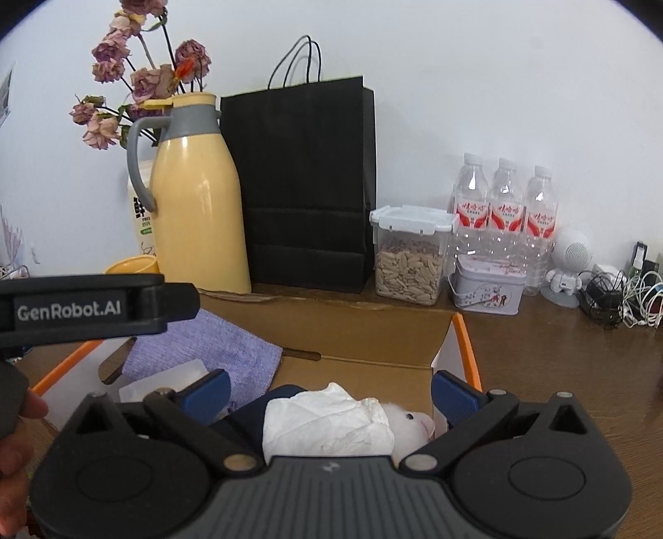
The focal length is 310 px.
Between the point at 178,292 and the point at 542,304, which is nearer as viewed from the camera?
the point at 178,292

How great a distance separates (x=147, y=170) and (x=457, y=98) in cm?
55.9

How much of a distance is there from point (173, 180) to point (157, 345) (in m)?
0.216

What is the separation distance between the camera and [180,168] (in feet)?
1.100

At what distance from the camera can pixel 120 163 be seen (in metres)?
0.640

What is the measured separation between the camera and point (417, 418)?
0.648ft

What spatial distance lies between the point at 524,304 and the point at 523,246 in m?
0.096

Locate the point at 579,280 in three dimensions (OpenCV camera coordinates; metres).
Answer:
(0.451, -0.034, 0.429)

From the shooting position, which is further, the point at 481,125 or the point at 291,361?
the point at 481,125

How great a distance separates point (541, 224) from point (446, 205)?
0.569ft

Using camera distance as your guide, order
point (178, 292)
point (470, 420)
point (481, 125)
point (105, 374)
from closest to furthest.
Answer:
1. point (470, 420)
2. point (178, 292)
3. point (105, 374)
4. point (481, 125)

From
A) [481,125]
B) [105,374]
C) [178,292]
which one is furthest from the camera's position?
[481,125]

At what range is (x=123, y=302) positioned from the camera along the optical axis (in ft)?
0.283

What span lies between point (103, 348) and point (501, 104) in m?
0.657

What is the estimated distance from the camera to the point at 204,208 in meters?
0.365

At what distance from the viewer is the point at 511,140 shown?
1.358ft

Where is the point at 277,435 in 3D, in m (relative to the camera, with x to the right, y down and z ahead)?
(-0.034, 0.084, 0.175)

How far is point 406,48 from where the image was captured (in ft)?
1.282

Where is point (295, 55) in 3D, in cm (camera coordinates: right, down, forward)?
(-6.8, -44.7, 43.4)

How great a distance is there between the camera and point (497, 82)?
373 mm

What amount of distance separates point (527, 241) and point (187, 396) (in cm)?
52.0

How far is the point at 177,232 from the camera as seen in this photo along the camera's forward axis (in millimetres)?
365

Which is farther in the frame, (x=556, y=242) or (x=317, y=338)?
(x=556, y=242)
